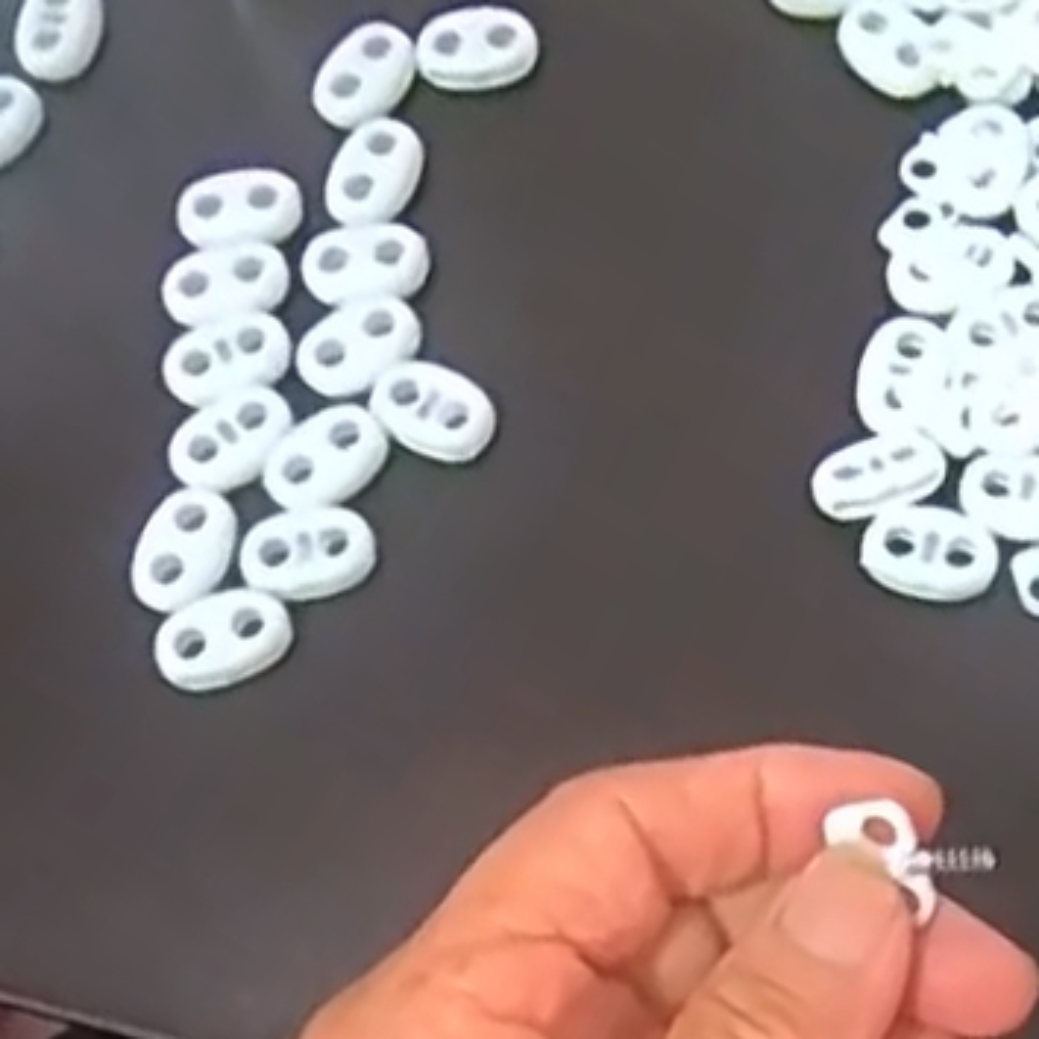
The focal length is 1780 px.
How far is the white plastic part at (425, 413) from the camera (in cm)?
31.2
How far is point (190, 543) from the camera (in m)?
0.301
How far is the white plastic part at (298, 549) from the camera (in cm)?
30.3
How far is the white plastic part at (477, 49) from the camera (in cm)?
33.7
